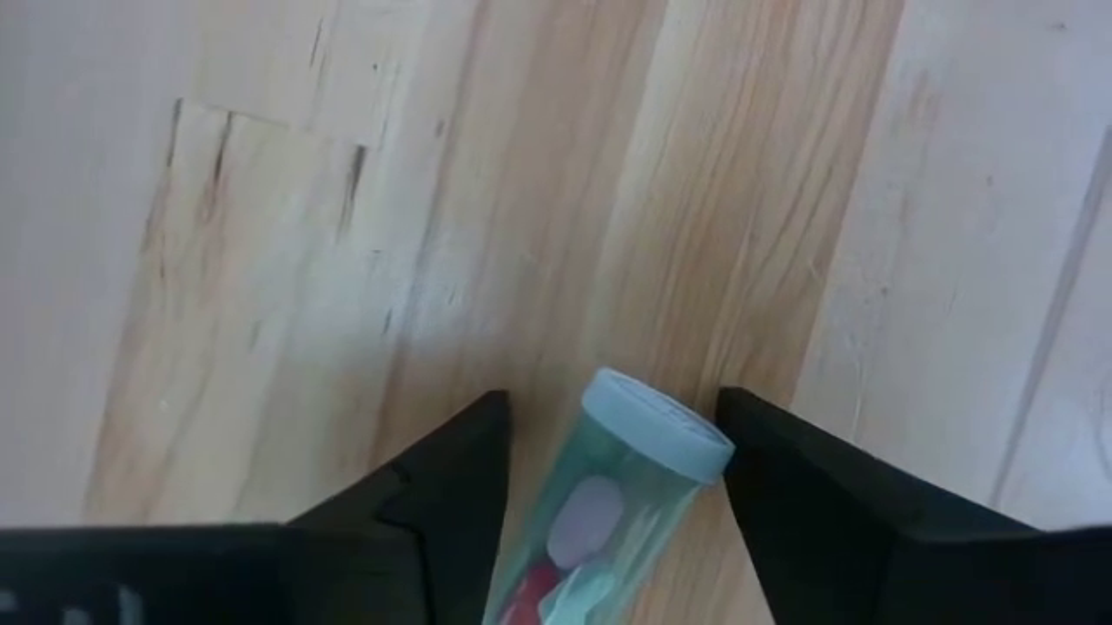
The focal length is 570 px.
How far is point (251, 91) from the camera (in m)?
0.108
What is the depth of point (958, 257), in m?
0.107
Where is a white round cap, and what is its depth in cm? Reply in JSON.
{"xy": [657, 426], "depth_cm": 8.5}
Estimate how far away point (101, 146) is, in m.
0.109
